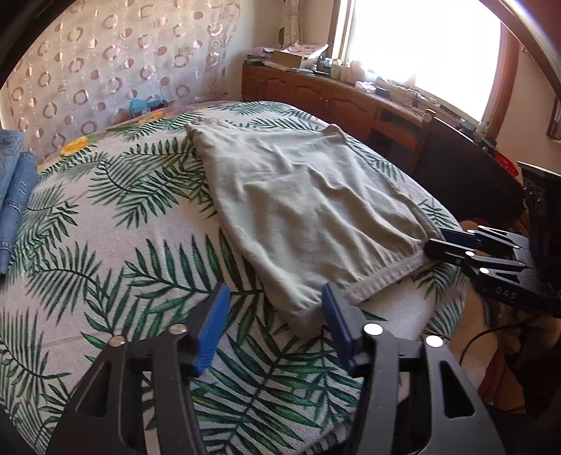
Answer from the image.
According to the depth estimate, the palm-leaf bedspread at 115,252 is 5.3 inches from the camera.
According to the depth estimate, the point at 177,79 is 53.5 inches from the camera.
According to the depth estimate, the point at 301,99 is 52.8 inches from the camera.
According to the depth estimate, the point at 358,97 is 40.0 inches from the camera.
